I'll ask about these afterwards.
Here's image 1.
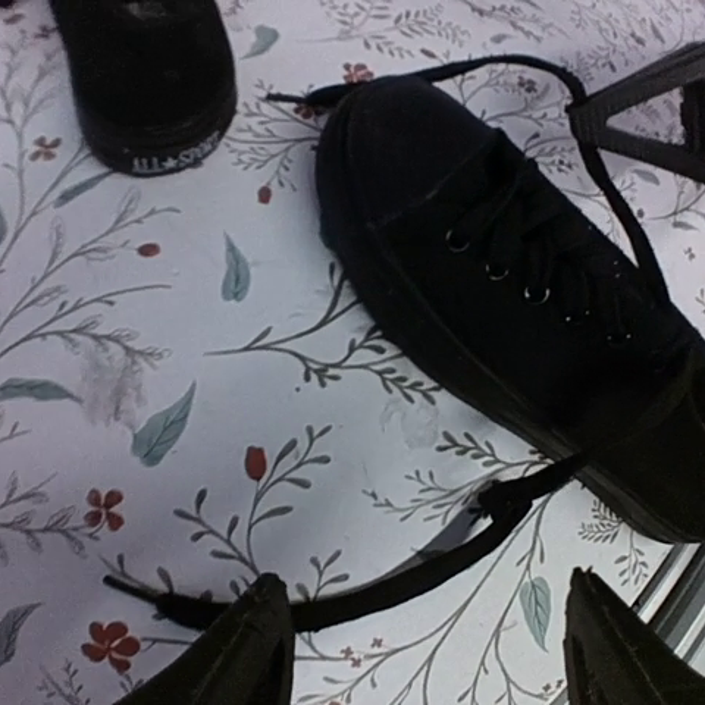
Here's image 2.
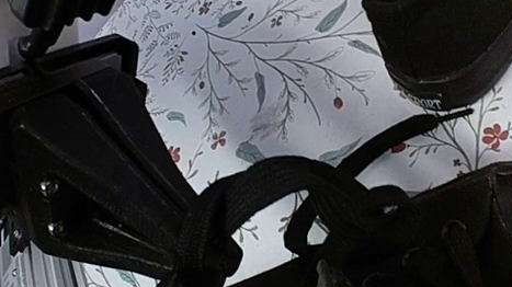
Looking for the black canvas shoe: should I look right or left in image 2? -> right
